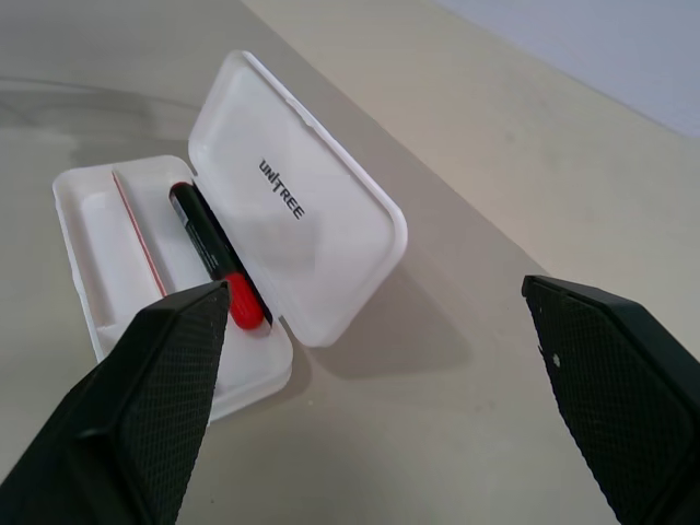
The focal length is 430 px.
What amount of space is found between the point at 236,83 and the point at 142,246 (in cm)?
12.9

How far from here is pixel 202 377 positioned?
0.272 feet

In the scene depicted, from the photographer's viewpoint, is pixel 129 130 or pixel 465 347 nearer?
pixel 465 347

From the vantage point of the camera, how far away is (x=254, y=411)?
0.23 metres

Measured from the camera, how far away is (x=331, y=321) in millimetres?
226

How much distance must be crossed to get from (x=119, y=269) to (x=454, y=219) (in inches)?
10.38

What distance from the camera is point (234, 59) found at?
298 millimetres

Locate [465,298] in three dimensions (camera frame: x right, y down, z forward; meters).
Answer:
(0.087, 0.026, 0.311)

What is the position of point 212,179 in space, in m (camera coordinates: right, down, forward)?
(-0.095, -0.059, 0.311)

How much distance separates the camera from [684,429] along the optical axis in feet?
0.19

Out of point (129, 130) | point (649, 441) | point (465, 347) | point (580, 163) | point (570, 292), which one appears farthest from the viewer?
point (580, 163)

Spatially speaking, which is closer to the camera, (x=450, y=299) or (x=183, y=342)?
(x=183, y=342)

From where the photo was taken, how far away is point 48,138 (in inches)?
13.85

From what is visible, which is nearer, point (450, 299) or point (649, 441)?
point (649, 441)

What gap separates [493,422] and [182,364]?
216 mm

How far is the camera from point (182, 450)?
7.2 centimetres

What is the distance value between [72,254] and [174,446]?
238mm

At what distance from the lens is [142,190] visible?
31.8 cm

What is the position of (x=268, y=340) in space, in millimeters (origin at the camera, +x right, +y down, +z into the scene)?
(-44, 45, 249)

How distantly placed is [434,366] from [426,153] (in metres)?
0.26

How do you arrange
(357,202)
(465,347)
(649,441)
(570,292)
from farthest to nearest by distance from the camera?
(465,347), (357,202), (570,292), (649,441)

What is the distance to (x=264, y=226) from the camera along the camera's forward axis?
10.64 inches
